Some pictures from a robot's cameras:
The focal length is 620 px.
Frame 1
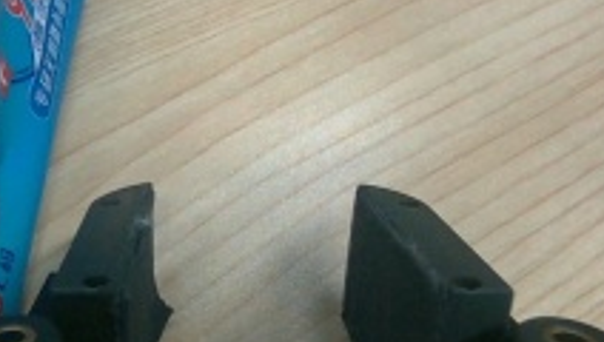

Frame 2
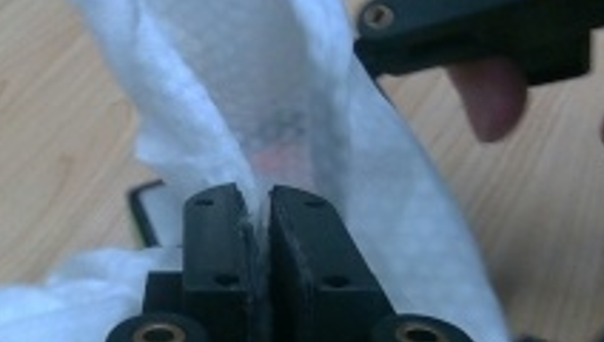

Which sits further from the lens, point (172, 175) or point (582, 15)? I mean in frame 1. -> point (582, 15)
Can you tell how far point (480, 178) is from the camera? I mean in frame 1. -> approximately 5.2 in
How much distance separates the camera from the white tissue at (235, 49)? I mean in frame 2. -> approximately 5.0 in
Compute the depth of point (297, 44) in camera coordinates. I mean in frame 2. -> approximately 4.7 in
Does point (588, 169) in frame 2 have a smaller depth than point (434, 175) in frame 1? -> no
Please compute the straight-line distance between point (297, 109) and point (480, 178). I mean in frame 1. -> approximately 1.5 in
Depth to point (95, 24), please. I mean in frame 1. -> approximately 5.6 in
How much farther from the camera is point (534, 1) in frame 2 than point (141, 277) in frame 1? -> 1.7 in
